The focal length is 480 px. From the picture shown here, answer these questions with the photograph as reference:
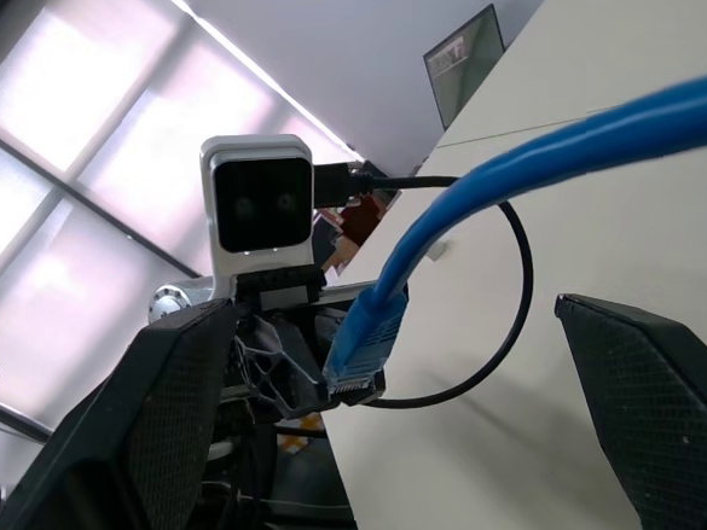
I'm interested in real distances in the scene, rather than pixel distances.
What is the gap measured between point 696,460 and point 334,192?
16.9 centimetres

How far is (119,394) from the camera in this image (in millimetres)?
62

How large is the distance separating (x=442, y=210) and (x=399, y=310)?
0.122ft

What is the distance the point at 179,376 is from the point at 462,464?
273 millimetres

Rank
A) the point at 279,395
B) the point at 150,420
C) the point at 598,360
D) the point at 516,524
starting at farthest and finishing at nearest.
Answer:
the point at 516,524 > the point at 279,395 > the point at 598,360 > the point at 150,420

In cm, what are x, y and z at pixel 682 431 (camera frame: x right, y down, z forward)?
(4.5, 2.3, 6.4)

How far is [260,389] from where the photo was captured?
6.91 inches

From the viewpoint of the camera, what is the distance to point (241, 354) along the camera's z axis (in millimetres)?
188

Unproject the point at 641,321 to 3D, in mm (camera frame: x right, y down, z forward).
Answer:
(46, 9, 76)

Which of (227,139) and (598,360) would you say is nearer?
(598,360)

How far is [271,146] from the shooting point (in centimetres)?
18.9

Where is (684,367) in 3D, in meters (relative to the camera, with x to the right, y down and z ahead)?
(0.046, 0.014, 0.066)

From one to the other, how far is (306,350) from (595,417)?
0.300ft

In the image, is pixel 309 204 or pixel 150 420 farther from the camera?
pixel 309 204

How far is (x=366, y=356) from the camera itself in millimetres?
119

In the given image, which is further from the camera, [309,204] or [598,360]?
[309,204]

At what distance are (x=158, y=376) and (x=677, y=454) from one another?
72mm

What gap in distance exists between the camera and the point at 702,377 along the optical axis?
0.065 m

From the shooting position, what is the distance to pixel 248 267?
0.661 feet

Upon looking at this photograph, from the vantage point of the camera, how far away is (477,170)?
66mm

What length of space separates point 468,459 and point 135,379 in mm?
279

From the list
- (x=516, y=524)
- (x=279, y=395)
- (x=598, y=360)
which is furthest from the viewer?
(x=516, y=524)

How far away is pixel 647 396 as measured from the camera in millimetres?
72
